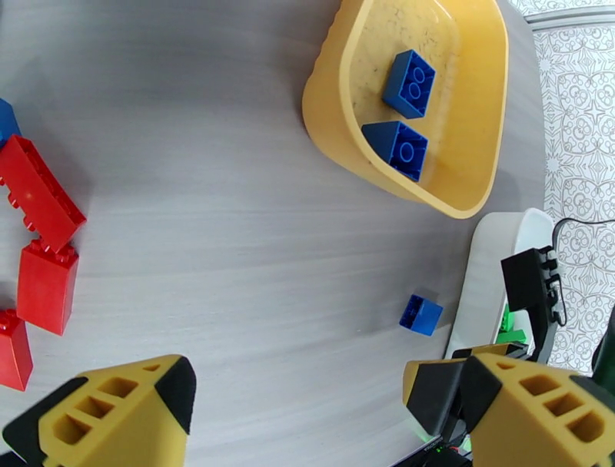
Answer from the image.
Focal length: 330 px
How big is the gap between the gripper tips and the yellow bin @ column 460, row 36?
Answer: 13.7 inches
How far is the fingertip position from the small blue brick @ column 407, row 93?
Answer: 8.6 inches
how far is the square blue brick @ column 421, row 315 in front of gripper along the direction its pointing
Answer: 6.2 inches
lateral offset of the square blue brick @ column 421, row 315 from the gripper fingers?
Answer: 3.8 inches to the right
